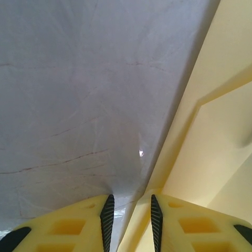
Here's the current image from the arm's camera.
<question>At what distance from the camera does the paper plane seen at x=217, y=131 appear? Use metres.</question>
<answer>0.095 meters</answer>
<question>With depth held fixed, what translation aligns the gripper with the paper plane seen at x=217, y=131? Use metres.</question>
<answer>0.040 meters right and 0.029 meters up</answer>
